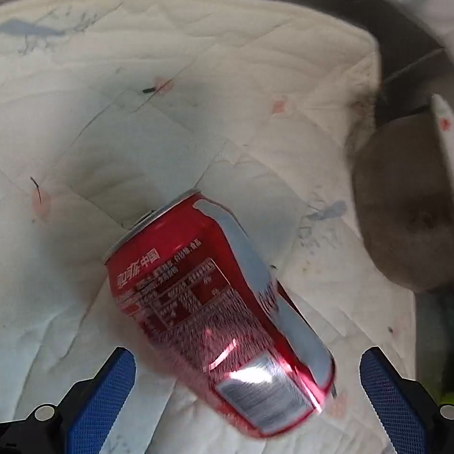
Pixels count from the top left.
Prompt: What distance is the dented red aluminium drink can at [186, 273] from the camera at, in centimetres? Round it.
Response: About 10 cm from the camera.

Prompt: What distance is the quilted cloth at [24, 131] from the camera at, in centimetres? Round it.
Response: About 12 cm from the camera.

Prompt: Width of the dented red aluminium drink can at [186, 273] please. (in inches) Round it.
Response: Roughly 2 in.

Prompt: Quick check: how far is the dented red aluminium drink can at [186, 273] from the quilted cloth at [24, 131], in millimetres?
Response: I'd say 138 mm.

